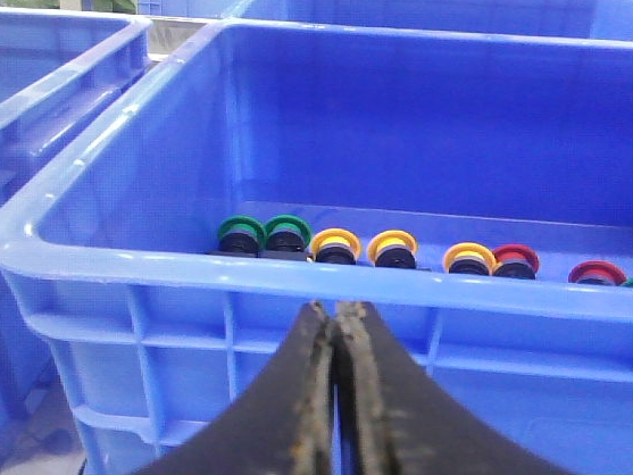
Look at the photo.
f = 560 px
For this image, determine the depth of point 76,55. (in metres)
0.427 m
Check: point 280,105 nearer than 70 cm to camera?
Yes
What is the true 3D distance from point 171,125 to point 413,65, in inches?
7.8 in
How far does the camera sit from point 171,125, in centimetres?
31.8 cm
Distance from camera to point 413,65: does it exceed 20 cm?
Yes
